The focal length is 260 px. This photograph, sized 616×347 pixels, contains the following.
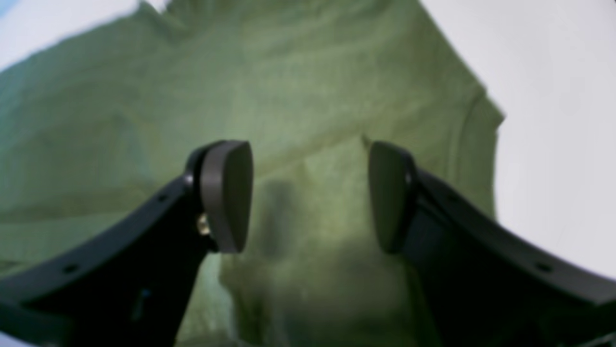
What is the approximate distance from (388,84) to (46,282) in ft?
0.694

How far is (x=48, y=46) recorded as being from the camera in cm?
36.7

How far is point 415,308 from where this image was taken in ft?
0.511

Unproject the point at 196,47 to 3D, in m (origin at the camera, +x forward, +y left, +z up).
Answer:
(0.281, 0.120, 0.135)

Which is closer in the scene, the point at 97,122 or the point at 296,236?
the point at 296,236

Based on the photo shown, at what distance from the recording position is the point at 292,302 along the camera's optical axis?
171mm

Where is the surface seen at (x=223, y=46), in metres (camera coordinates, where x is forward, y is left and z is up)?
(0.268, 0.087, 0.129)

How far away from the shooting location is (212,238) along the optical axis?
9.3 centimetres

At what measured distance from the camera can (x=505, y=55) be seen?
0.636ft

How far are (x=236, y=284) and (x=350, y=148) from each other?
126 millimetres

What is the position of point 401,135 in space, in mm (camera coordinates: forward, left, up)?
(192, -67, 28)

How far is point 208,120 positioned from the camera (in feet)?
0.785

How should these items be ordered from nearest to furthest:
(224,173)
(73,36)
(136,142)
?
(224,173), (136,142), (73,36)

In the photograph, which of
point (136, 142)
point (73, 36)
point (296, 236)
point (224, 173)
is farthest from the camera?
point (73, 36)

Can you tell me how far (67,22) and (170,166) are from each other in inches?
13.53

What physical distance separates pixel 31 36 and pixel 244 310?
0.527m

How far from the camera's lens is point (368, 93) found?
0.205 m

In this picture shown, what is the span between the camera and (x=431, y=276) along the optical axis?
8.0 centimetres

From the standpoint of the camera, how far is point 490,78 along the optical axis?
0.628 feet

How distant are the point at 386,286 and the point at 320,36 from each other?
0.207 meters

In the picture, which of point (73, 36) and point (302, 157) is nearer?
point (302, 157)

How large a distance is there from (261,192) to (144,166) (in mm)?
126

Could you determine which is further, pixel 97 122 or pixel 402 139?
pixel 97 122
